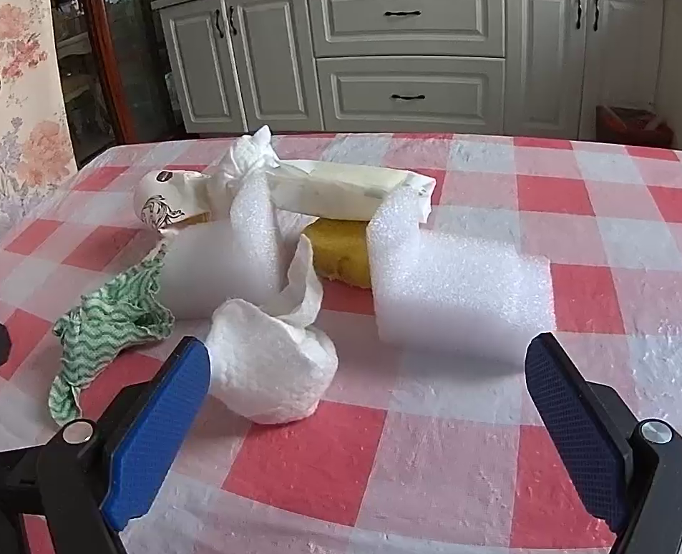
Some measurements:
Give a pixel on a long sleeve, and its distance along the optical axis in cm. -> This image doesn't seem to have a long sleeve in it.
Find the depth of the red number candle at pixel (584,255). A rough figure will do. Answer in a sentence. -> There isn't a red number candle in this view.
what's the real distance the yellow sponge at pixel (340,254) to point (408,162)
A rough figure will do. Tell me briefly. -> Straight line: 16 centimetres.
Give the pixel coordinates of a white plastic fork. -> I don't see the white plastic fork anywhere in the frame.
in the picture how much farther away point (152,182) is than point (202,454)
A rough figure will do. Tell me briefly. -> 11 centimetres more distance.
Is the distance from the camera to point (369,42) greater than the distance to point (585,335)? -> Yes
